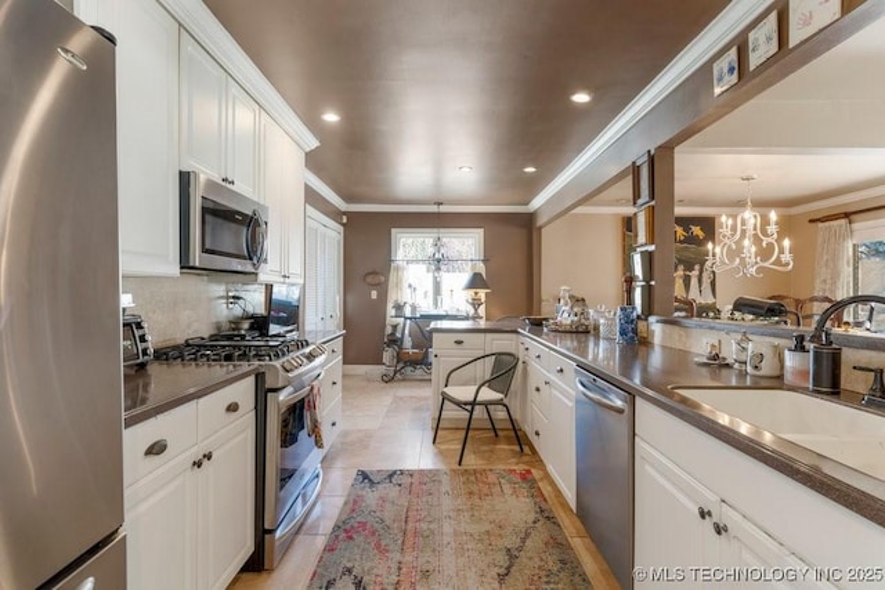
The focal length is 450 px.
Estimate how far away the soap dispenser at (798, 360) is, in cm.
154.4
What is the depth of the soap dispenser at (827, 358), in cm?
137.7
